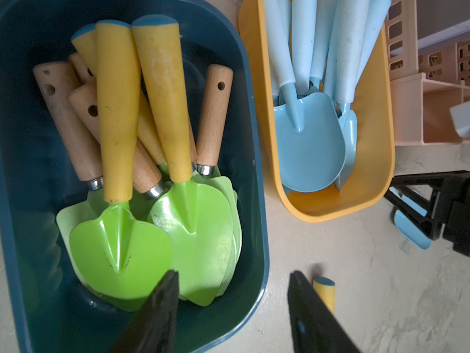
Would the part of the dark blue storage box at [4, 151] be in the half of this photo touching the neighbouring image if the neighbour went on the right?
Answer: no
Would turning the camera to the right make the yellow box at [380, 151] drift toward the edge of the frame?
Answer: no
